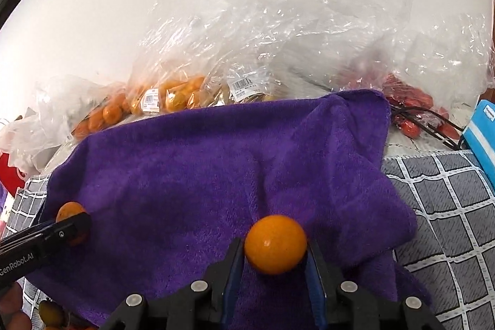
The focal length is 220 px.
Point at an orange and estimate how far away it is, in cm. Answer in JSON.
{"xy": [275, 242], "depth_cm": 10.3}
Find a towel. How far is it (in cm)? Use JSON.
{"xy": [166, 187], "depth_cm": 18.2}
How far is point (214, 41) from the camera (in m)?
0.247
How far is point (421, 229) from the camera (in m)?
0.126
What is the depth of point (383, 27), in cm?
13.9
